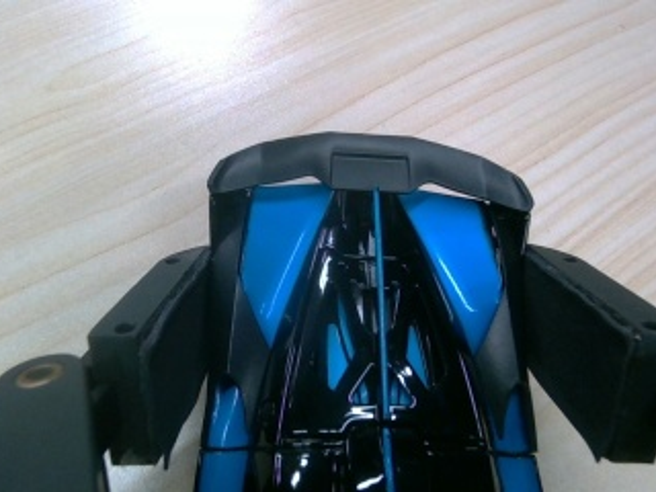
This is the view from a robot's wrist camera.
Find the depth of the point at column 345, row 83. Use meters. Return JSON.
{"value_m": 0.152}

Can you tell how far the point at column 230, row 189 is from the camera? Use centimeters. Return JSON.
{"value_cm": 8.3}

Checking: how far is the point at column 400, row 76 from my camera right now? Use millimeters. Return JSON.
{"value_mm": 156}

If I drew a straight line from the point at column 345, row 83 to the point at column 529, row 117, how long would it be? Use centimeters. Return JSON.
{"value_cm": 6.5}

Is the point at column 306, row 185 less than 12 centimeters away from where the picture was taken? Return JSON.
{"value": true}

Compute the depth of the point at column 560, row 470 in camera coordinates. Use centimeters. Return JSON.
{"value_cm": 10.5}

